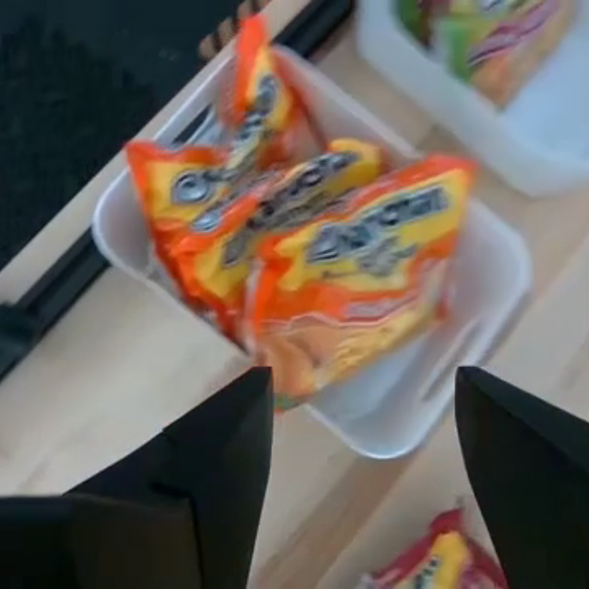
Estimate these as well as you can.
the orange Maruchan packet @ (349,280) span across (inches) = 5
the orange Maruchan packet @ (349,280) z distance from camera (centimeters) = 26
